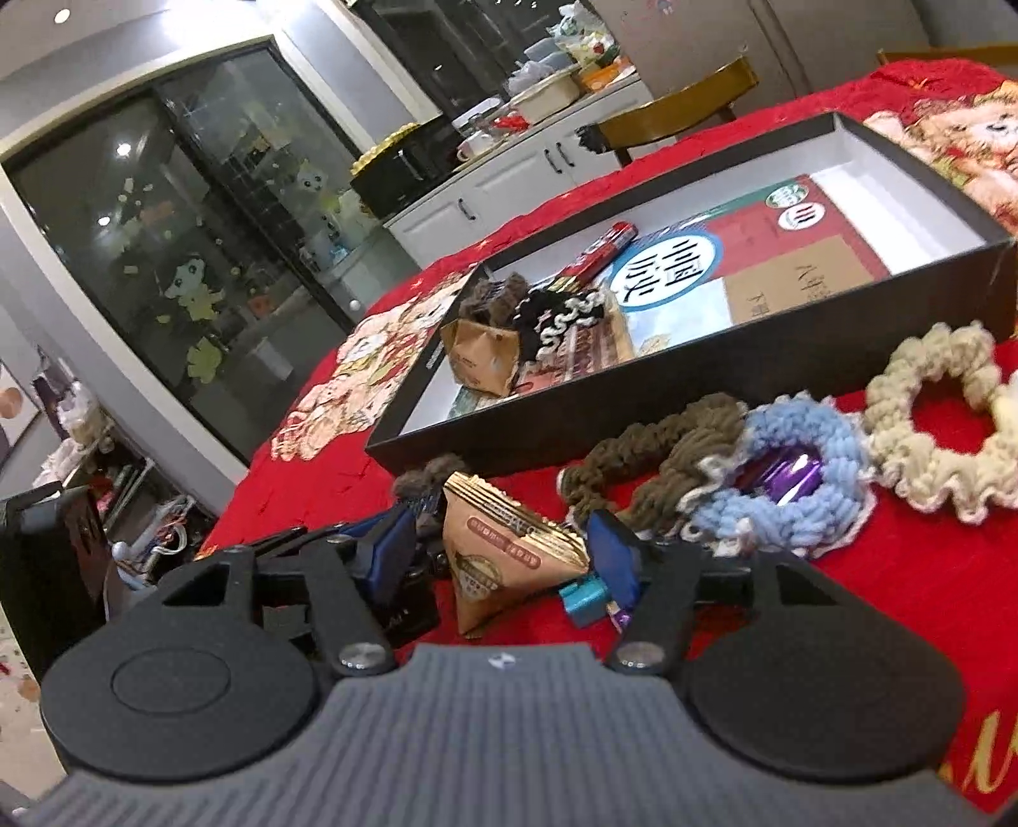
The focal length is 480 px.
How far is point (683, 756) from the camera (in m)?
0.037
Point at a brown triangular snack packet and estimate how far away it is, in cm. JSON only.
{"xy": [503, 552], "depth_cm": 13.3}
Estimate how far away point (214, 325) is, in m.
1.518
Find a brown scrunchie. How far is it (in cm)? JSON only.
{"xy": [708, 429], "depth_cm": 13.2}
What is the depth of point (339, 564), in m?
0.083
